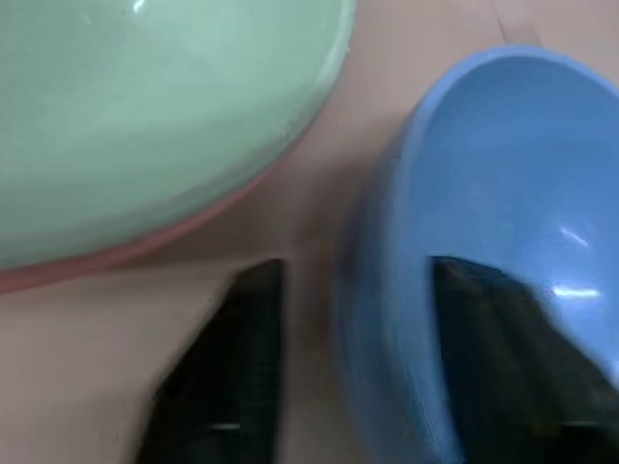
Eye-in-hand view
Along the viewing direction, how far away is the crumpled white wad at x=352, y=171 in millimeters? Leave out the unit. Crumpled white wad not visible
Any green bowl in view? Yes
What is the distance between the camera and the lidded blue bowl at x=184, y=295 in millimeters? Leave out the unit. Not found
